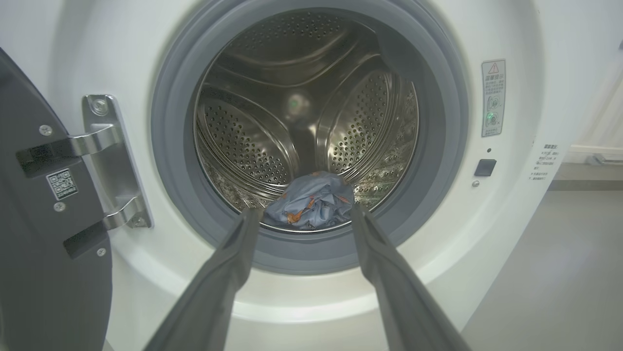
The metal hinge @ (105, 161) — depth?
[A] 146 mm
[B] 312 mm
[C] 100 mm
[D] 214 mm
D
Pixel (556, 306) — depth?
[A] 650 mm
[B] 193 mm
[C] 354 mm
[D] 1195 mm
A
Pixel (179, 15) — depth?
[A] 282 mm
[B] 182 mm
B
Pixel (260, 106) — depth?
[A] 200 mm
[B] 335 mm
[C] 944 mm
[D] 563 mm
D
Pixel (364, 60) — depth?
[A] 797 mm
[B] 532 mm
B
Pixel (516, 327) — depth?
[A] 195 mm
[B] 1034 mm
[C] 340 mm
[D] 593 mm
D
